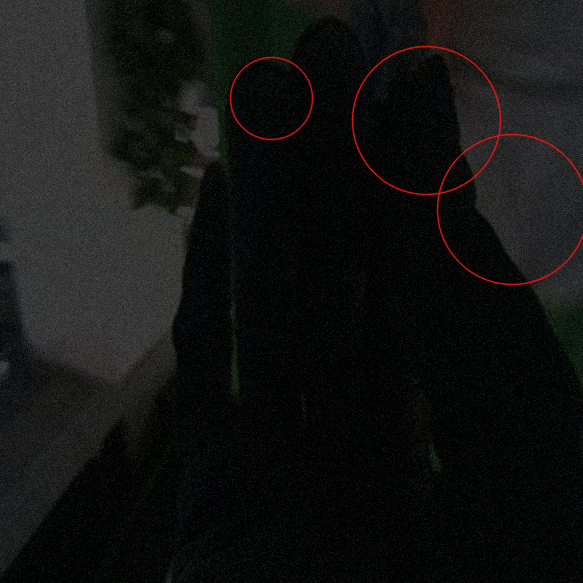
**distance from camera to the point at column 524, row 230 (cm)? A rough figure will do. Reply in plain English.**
The camera is 61 centimeters from the point at column 524, row 230.

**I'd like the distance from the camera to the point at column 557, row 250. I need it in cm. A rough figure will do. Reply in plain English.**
Approximately 60 centimeters.

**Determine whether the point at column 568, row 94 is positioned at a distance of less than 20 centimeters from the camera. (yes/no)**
no

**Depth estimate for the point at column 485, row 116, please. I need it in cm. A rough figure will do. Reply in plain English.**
The camera is 57 centimeters from the point at column 485, row 116.

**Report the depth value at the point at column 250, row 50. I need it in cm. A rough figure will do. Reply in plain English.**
Roughly 112 centimeters.

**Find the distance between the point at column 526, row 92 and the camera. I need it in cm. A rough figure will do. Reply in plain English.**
Its depth is about 54 centimeters.

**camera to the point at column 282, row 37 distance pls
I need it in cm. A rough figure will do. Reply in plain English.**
Estimated at 112 centimeters.

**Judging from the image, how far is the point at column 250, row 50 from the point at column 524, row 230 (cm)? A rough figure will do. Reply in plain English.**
Approximately 94 centimeters.

